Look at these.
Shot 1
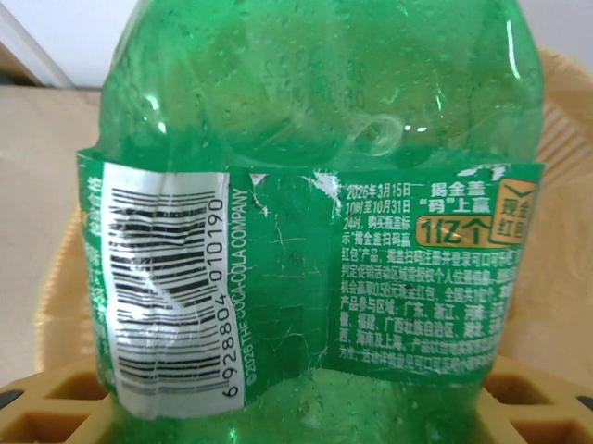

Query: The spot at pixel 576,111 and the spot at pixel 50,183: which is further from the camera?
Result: the spot at pixel 50,183
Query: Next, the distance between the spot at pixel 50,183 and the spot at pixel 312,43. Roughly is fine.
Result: approximately 587 mm
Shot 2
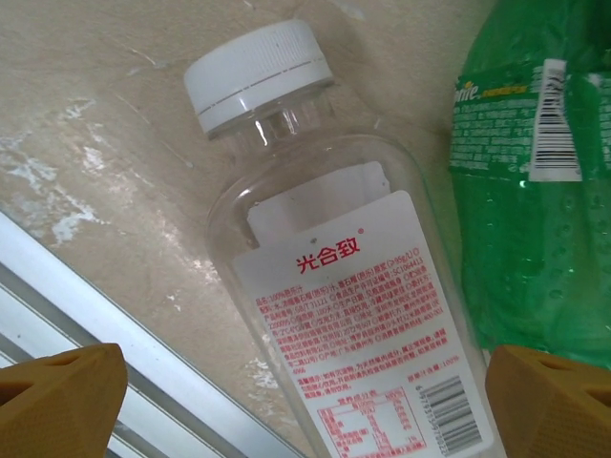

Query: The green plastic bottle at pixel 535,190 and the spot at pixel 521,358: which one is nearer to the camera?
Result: the spot at pixel 521,358
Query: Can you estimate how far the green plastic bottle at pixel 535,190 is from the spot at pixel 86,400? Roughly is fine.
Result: approximately 122 mm
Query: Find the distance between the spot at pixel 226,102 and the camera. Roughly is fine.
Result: approximately 98 mm
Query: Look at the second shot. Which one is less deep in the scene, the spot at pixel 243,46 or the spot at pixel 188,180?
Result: the spot at pixel 243,46
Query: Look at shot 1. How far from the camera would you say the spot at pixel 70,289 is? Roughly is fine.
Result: approximately 163 mm
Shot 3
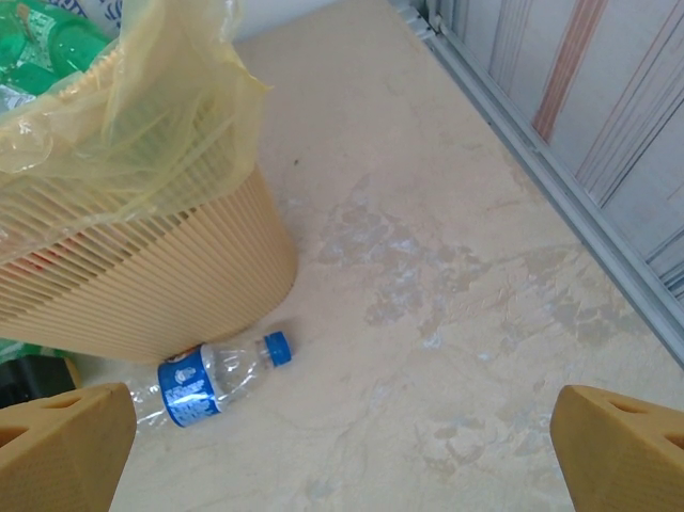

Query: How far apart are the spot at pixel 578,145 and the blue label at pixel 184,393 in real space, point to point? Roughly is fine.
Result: approximately 471 mm
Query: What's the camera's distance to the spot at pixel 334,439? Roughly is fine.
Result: approximately 366 mm
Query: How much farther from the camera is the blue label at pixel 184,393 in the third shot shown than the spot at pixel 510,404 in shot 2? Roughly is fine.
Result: 276 mm
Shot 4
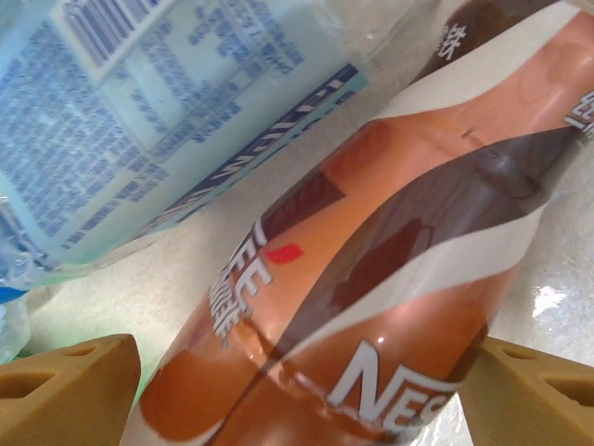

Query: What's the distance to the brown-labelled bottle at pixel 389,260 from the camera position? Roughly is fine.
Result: approximately 59 mm
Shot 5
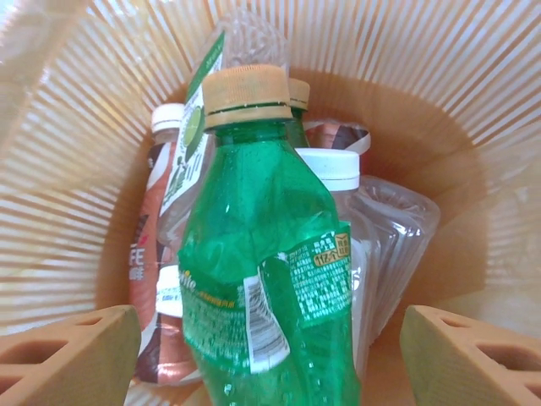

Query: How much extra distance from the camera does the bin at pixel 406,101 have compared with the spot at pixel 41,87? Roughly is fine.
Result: approximately 87 mm
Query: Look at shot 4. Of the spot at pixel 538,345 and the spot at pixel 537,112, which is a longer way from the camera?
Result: the spot at pixel 538,345
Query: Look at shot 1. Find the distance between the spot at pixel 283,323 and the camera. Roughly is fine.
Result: approximately 57 mm
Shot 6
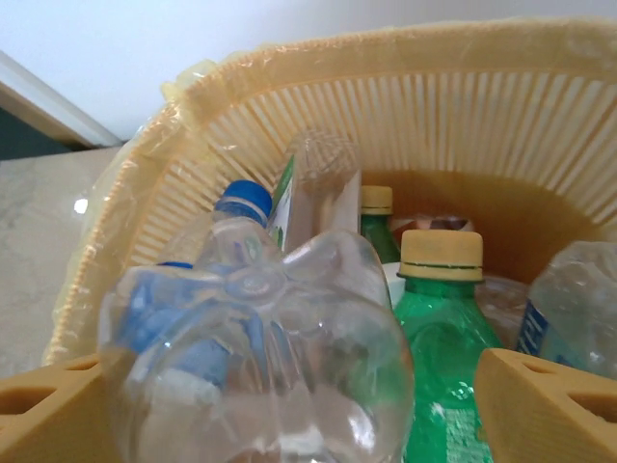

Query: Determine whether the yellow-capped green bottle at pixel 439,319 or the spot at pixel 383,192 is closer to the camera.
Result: the yellow-capped green bottle at pixel 439,319
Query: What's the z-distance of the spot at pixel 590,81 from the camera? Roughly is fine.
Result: approximately 145 mm
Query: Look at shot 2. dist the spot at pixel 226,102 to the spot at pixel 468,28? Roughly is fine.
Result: approximately 90 mm
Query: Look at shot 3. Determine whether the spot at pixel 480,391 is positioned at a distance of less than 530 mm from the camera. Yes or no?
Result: yes
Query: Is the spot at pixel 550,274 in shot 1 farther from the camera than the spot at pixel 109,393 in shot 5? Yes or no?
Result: yes
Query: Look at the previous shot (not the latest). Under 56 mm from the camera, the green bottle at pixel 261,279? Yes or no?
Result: no
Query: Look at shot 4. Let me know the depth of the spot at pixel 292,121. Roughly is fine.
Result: approximately 81 mm
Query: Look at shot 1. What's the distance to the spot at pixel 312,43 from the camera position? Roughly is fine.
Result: approximately 80 mm
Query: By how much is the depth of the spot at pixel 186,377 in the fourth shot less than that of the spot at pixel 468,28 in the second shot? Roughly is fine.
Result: 61 mm
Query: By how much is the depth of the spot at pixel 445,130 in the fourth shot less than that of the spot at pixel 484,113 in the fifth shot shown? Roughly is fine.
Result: 131 mm
